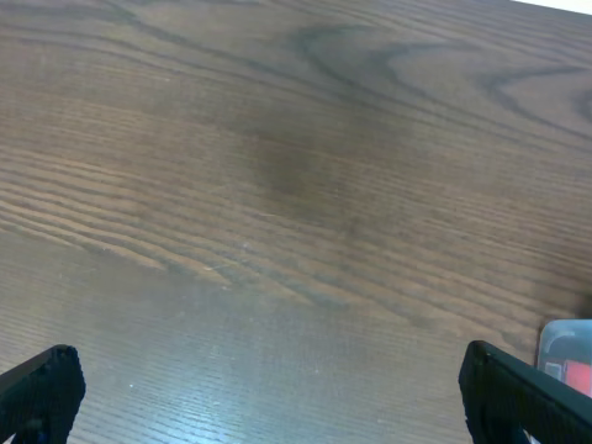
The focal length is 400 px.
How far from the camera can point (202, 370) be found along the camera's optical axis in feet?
1.100

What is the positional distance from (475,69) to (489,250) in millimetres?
183

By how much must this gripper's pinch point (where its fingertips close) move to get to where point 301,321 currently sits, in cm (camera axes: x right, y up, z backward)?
(1.3, -5.3, -25.6)

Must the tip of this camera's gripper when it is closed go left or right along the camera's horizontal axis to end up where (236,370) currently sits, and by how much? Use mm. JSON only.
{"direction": "left", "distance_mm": 42}

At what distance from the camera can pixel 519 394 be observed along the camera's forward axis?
0.241ft

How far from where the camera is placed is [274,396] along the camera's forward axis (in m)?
0.336

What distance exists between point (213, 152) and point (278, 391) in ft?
0.730

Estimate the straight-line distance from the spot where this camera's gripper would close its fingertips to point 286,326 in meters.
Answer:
0.260

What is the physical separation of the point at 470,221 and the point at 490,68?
0.161 meters

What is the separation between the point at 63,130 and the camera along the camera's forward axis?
370mm

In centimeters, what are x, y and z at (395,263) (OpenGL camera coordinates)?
(8.8, -3.7, -36.8)

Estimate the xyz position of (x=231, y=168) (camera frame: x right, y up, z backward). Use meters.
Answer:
(-0.062, 0.050, -0.375)

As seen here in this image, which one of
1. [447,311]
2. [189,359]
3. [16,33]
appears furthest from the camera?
[16,33]

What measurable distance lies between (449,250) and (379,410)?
5.98 inches

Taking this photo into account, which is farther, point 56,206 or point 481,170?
point 481,170

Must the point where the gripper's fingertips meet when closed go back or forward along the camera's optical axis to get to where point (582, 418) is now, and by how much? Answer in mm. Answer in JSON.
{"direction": "back", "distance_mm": 32}

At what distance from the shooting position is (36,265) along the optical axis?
0.342 m

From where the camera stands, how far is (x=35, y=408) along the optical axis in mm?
78

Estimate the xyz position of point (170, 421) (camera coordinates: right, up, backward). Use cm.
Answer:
(-10.5, -16.6, -32.5)

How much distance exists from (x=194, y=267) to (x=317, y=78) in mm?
220

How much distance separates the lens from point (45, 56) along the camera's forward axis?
0.385 metres

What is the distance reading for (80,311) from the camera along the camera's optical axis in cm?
33.7

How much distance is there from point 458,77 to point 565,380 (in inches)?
11.27

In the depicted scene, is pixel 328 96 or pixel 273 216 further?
pixel 328 96

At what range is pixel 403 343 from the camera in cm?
35.4

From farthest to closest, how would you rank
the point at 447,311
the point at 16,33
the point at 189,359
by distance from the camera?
the point at 16,33, the point at 447,311, the point at 189,359
